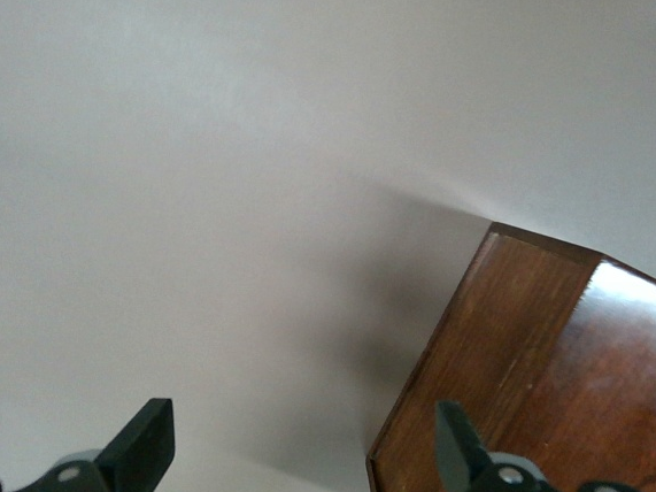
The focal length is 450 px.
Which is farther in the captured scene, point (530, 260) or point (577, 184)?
point (577, 184)

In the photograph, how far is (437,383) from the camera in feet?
1.621

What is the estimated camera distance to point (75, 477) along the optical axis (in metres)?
0.102

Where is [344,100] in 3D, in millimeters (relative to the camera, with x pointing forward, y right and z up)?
(505, 18, 164)

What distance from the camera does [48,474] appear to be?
0.105 meters

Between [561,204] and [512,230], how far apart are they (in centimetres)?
9.9

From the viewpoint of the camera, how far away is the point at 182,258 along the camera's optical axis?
52.9 centimetres

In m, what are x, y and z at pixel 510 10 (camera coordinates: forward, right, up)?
(0.493, 0.203, 0.261)

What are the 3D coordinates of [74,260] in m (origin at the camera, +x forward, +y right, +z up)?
(0.526, -0.300, -0.017)

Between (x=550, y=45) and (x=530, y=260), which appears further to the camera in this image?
(x=550, y=45)

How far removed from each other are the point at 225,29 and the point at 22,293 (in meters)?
0.390

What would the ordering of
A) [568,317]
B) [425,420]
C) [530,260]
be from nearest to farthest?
[568,317]
[530,260]
[425,420]

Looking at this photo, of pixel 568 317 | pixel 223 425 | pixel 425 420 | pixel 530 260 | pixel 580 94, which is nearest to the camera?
pixel 568 317

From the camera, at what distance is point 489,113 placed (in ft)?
1.677

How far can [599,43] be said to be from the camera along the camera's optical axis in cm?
50.2

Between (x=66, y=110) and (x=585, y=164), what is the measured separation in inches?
23.64

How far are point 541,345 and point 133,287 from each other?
44.4 cm

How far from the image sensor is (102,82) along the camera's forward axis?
494 millimetres

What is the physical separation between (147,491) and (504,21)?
1.800ft

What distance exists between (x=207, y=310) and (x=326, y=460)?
0.252 meters

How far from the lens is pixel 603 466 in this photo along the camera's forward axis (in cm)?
35.2

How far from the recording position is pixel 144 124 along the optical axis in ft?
1.650

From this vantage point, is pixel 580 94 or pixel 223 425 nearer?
pixel 580 94
